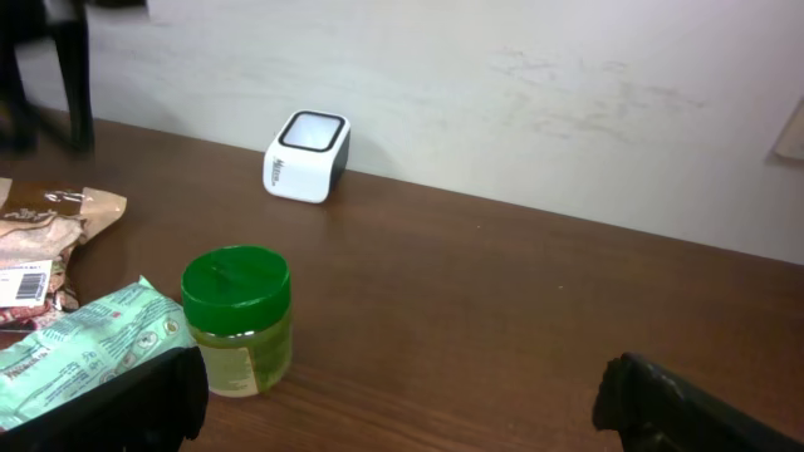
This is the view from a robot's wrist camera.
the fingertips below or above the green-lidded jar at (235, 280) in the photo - below
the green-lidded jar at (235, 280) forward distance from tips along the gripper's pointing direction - 145 millimetres
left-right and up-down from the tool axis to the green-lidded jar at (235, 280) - 103 millimetres left, then 67 millimetres down
